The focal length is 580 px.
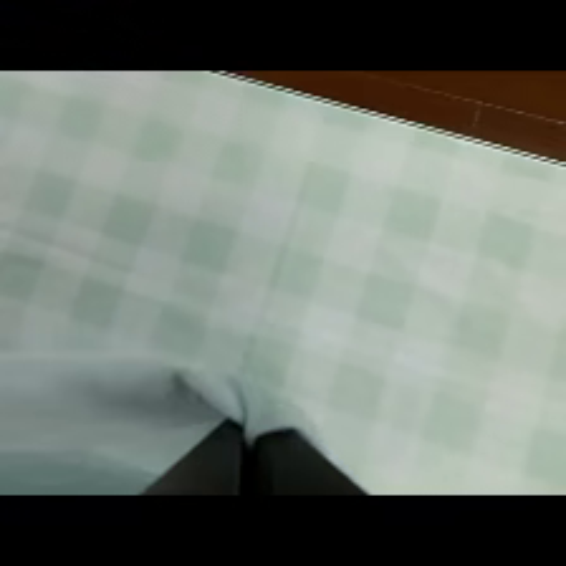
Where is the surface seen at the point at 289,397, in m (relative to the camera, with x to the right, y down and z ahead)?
(0.036, 0.070, 0.482)

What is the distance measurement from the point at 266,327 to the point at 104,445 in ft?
0.54

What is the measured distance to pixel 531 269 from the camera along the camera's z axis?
47.8 centimetres

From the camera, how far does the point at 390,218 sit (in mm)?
498

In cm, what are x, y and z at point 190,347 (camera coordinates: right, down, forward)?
(-4.7, 2.8, 49.8)

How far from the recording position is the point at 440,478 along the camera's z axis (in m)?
0.46

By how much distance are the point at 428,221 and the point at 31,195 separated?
0.36 meters

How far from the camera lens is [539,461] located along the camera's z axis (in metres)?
0.45

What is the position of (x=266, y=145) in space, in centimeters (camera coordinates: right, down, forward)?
(1.9, -15.3, 52.2)

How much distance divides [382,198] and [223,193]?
0.459ft

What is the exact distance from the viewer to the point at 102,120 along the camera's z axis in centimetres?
54.1

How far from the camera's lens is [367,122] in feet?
1.69

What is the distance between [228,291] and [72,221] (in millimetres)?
160

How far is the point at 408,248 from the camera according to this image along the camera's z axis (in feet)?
1.61

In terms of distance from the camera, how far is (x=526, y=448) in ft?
1.49

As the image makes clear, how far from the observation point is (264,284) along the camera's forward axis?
500 millimetres

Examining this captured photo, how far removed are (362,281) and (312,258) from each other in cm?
4.7

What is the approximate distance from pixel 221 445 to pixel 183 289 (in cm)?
35.3
